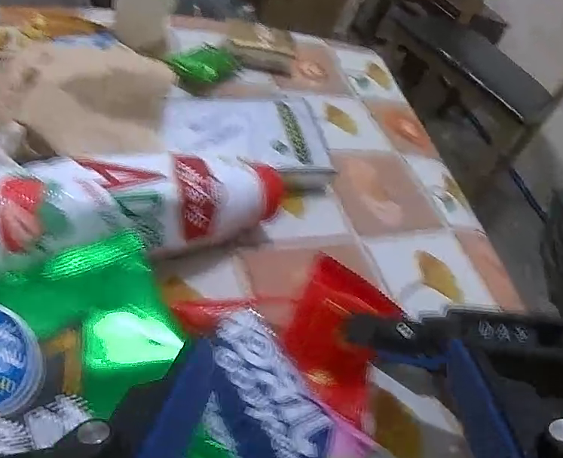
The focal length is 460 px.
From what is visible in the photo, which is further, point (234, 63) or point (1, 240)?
point (234, 63)

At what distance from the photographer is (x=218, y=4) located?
1.172 meters

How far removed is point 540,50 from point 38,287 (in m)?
1.734

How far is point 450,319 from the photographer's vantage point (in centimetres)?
19.5

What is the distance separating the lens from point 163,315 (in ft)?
0.668

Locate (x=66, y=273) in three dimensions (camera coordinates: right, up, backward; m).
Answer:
(-0.103, -0.021, -0.205)

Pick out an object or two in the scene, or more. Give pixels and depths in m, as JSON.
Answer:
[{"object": "crumpled paper bag", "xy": [83, 102], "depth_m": 0.274}, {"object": "flat box", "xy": [256, 133], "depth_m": 0.347}]

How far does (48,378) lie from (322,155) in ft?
0.863

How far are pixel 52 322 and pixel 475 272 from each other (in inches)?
12.82

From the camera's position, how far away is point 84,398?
0.160 m

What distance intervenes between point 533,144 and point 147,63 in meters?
1.521

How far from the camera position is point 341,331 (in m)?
0.253

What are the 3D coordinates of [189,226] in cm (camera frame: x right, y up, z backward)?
(-5.2, 0.1, -25.6)

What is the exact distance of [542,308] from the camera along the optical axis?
112.1 centimetres

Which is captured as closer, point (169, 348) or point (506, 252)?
point (169, 348)

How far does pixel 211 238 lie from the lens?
0.274 meters

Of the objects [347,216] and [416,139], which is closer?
[347,216]

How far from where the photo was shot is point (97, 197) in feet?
0.722
